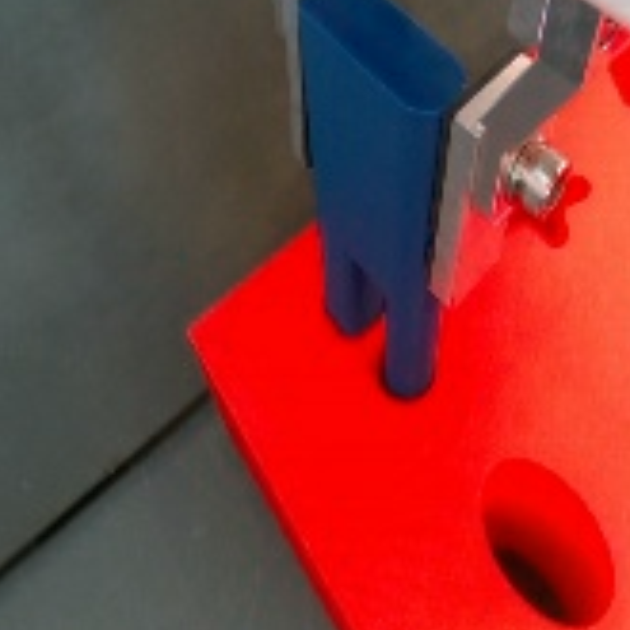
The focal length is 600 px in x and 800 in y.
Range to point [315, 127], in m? Around 0.14 m.
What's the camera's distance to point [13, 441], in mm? About 217 mm.
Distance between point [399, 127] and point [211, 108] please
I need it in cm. I get 14 cm.
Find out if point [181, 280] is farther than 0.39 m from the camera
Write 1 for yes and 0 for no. 0
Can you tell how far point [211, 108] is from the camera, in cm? Close to 23 cm.
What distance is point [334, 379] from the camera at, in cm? Roughly 18 cm.
